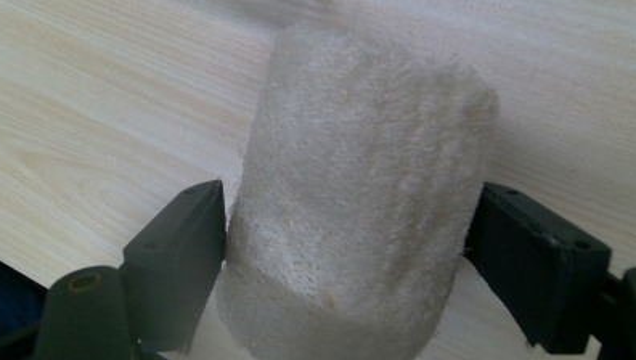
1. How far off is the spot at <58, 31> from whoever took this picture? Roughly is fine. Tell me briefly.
The depth of the spot at <58, 31> is 6 inches.
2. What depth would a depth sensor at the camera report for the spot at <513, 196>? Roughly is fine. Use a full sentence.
The spot at <513, 196> lies at roughly 3 inches from the camera.
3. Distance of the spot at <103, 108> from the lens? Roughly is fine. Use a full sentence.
The spot at <103, 108> lies at roughly 6 inches from the camera.
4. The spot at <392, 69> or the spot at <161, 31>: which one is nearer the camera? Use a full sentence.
The spot at <392, 69> and the spot at <161, 31> differ in depth, and the closer of them is the spot at <392, 69>.
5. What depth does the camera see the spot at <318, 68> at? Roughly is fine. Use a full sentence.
The z-distance from the camera to the spot at <318, 68> is 3 inches.
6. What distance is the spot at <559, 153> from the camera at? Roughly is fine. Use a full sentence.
The photo places the spot at <559, 153> at a depth of 5 inches.
